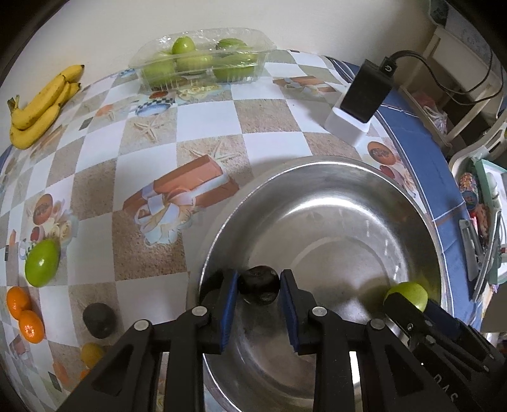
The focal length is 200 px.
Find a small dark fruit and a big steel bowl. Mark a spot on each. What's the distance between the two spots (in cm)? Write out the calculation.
Small dark fruit: pixel (259, 285), depth ≈ 11.6 cm
Big steel bowl: pixel (332, 178), depth ≈ 14.9 cm
Offset across the image ≈ 9.7 cm
Depth offset = 14.9 - 11.6 = 3.3 cm
Distance = √(offset across the image² + depth offset²) = √(9.7² + 3.3²) = 10.2 cm
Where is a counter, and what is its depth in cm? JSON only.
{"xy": [272, 120], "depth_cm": 19.0}
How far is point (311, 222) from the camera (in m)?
0.155
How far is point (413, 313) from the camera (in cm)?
8.8
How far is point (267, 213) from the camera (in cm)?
14.1
